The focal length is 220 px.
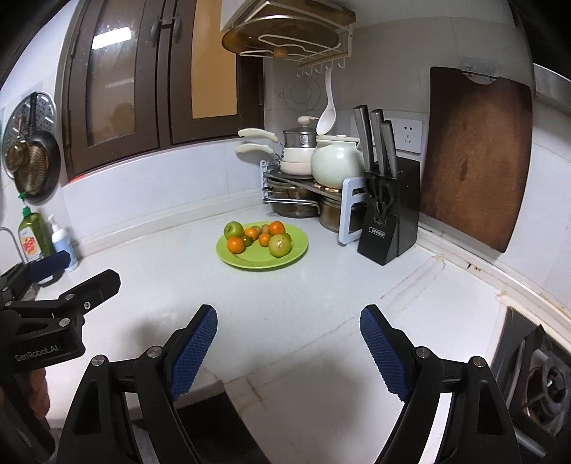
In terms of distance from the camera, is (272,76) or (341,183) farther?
(272,76)

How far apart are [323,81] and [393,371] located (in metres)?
0.756

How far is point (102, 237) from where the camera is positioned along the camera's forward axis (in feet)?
1.718

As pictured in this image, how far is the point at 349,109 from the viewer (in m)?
0.590

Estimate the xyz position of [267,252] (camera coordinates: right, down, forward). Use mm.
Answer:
(-48, 16, 510)

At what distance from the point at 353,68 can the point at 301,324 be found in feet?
2.369

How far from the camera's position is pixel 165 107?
0.536 m

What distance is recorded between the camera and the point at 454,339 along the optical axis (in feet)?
0.880

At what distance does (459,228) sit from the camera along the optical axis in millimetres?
408

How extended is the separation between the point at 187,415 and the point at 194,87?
0.867 metres

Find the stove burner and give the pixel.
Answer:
[546, 386]

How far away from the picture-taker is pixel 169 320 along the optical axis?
327 mm

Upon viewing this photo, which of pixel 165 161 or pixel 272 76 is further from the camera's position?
pixel 272 76

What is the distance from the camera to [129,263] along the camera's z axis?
47.3cm

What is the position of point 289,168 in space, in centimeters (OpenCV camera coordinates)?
(0.2, -23.2, 63.8)

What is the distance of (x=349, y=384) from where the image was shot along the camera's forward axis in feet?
0.770

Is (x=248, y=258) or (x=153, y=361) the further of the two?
(x=248, y=258)

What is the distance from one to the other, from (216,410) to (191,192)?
0.635 meters
